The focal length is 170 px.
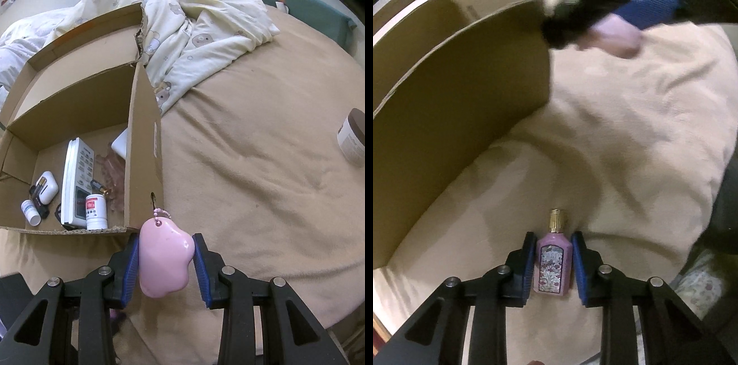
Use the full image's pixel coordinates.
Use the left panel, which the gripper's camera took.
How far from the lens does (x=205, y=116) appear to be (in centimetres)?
22.8

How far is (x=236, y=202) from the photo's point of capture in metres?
0.18

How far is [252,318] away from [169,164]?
186 millimetres

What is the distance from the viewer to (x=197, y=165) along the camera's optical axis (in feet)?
0.67

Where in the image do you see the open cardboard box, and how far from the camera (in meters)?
(145, 146), 0.148 meters

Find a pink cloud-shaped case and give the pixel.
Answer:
(164, 260)

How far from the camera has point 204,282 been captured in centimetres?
7.3

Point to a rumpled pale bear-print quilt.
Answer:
[197,42]

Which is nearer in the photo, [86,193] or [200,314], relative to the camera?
[200,314]

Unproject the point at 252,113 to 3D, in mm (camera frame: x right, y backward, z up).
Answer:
(99, -214, 97)

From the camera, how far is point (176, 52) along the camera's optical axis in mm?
249

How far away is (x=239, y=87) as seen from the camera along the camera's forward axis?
23.4cm

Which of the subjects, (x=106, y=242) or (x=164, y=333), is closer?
(x=164, y=333)

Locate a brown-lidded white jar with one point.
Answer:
(358, 140)

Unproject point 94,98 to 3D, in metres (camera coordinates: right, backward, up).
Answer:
(-0.116, -0.193, 0.117)

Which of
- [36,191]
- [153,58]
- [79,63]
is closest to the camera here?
[79,63]

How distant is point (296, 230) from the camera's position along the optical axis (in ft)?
0.51

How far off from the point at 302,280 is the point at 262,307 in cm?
12.6

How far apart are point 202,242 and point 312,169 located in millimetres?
178

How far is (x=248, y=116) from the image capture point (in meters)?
0.21

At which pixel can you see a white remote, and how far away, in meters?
(77, 180), 0.185 meters

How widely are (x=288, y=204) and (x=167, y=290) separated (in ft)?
0.50
